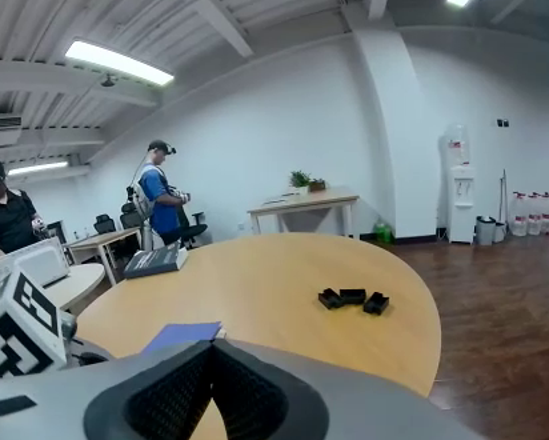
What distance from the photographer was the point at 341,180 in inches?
104.43

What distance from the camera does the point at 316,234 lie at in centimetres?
90.8

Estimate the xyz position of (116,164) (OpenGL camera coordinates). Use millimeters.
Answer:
(-3238, 1288, -3345)

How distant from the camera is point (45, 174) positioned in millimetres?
2539

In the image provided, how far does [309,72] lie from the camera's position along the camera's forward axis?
2.368m

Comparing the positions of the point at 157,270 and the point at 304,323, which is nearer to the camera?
the point at 304,323

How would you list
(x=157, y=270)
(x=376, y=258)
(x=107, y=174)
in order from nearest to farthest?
(x=376, y=258) → (x=157, y=270) → (x=107, y=174)

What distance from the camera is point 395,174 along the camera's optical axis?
2261 millimetres

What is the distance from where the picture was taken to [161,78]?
172.4 cm

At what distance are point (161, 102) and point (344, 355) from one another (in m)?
3.805

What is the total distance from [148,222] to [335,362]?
2091mm

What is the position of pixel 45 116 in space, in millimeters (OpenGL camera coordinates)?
(-3399, 1840, -1694)

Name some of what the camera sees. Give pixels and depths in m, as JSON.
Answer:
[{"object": "book", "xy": [183, 334], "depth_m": 0.342}]

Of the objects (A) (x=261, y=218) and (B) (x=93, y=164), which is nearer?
(A) (x=261, y=218)

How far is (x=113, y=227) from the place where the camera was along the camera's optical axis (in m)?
3.578

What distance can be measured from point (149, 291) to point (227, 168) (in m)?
2.601

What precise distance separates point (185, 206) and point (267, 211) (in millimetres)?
1943

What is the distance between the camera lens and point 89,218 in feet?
12.649
